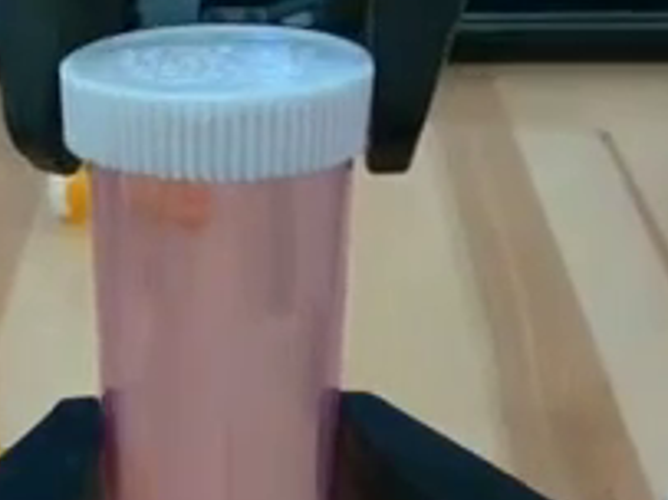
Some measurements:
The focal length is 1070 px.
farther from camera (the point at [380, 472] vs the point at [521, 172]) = point at [521, 172]
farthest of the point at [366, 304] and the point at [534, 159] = point at [534, 159]
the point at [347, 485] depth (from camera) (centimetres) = 9.9
